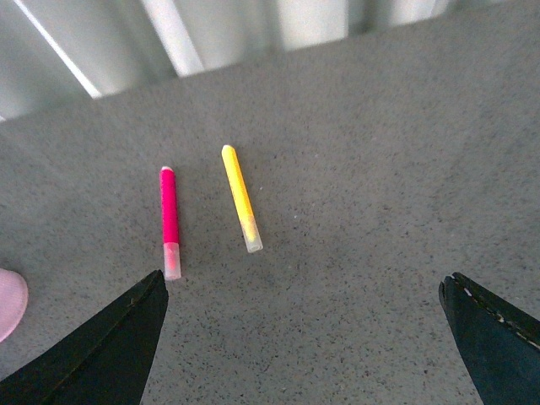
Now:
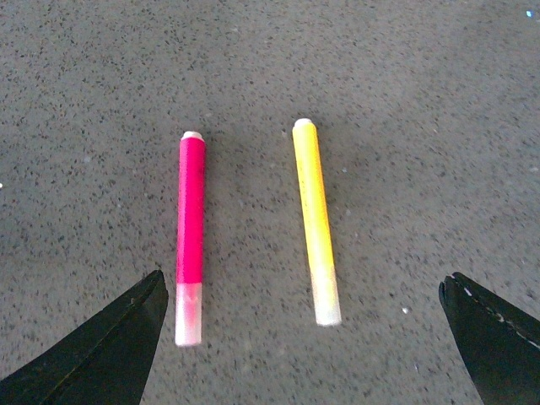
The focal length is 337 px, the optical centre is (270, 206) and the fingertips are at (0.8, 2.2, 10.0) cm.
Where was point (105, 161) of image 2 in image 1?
[121, 196]
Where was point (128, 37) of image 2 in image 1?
[128, 131]
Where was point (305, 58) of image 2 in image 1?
[226, 117]
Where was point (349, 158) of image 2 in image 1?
[258, 161]
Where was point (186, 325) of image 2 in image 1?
[169, 266]
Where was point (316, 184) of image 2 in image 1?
[237, 176]
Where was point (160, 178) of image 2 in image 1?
[151, 197]
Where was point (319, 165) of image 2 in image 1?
[238, 166]
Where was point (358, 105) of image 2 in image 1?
[259, 132]
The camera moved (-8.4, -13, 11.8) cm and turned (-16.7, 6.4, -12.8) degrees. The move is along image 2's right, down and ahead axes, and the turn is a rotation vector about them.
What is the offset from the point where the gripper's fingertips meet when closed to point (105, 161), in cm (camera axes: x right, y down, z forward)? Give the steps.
Match in image 1: (121, 196)
Lens distortion: small
Without the rotation = (121, 196) rotated by (16.7, -6.4, 12.8) degrees = (79, 48)
Parallax in y = 48 − 161 = -113 px
Pixels from centre = 48 − 206 = -158 px
Depth = (focal length × move down − pixels from centre × move ahead) ÷ parallax = (337 × (-13) − (-158) × 11.8) ÷ (-113) = (-4381 − (-1864.4)) ÷ (-113) = -2516.6 ÷ (-113) = 22.3 cm
Right of the camera = (x − centre x) × depth ÷ focal length = (105 − 270) × 22.3 ÷ 337 = -10.9 cm
Down from the camera = (y − centre y) × depth ÷ focal length = (161 − 206) × 22.3 ÷ 337 = -3.0 cm
Offset = (right, down, depth) − fingertips = (-10.9, -3.0, 22.3) − (0.8, 2.2, 10.0) = (-11.7, -5.2, 12.3) cm
If I closed now, would that point be between the fingertips? no
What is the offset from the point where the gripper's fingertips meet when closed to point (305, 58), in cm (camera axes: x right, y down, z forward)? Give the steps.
Match in image 1: (226, 117)
Lens distortion: small
Without the rotation = (226, 117) rotated by (16.7, -6.4, 12.8) degrees = (215, -17)
Parallax in x = 215 − 305 = -90 px
Pixels from centre = 215 − 270 = -55 px
Depth = (focal length × move right − pixels from centre × move ahead) ÷ parallax = (337 × (-8.4) − (-55) × 11.8) ÷ (-90) = (-2830.8 − (-649)) ÷ (-90) = -2181.8 ÷ (-90) = 24.2 cm
Right of the camera = (x − centre x) × depth ÷ focal length = (305 − 270) × 24.2 ÷ 337 = 2.5 cm
Down from the camera = (y − centre y) × depth ÷ focal length = (58 − 206) × 24.2 ÷ 337 = -10.6 cm
Offset = (right, down, depth) − fingertips = (2.5, -10.6, 24.2) − (0.8, 2.2, 10.0) = (1.7, -12.8, 14.2) cm
If I closed now, would that point be between the fingertips? no
